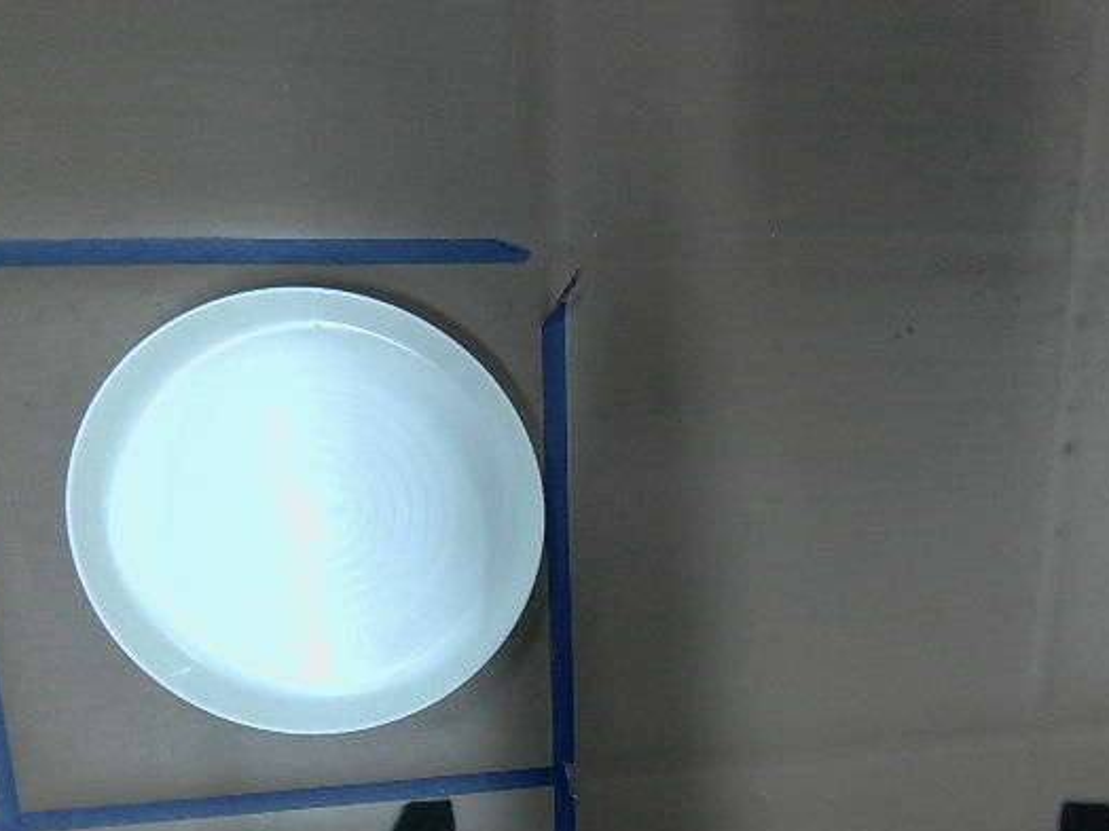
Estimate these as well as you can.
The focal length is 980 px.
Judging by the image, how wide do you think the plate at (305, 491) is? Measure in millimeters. 187
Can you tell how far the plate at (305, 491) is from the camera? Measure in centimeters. 40.3
